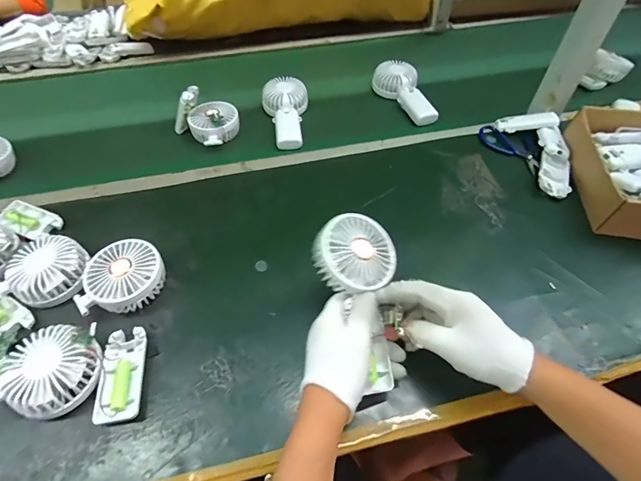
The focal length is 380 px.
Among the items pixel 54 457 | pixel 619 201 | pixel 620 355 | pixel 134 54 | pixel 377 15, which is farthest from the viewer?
pixel 377 15

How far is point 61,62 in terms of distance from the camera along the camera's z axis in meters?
0.788

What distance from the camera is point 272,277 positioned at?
49.4 cm

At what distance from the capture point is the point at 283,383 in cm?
41.5

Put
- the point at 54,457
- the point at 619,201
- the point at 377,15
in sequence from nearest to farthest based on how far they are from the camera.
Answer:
the point at 54,457 → the point at 619,201 → the point at 377,15

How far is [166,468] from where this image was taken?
369 millimetres

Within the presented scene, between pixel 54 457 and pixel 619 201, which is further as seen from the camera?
pixel 619 201

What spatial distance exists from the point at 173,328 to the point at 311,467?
21.4cm

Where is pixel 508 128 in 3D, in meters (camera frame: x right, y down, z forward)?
(0.319, -0.194, 0.649)

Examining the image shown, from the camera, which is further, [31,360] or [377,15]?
[377,15]

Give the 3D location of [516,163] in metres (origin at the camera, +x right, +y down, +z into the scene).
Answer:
(0.318, -0.128, 0.623)

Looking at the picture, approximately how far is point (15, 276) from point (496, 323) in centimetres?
53.5

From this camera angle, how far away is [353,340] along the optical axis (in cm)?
37.4

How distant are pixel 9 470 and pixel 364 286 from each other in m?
0.388

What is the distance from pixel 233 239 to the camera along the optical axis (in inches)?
20.68

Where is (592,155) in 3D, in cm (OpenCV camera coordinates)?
(38.0, -12.1, 54.2)

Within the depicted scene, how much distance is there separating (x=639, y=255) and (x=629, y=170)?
13.0cm

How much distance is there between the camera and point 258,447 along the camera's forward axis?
15.09 inches

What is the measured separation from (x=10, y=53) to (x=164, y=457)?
2.929 ft

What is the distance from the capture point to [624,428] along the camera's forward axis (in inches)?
13.61

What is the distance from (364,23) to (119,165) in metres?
0.688

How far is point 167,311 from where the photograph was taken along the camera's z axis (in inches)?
18.03

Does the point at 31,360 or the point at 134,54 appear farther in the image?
the point at 134,54
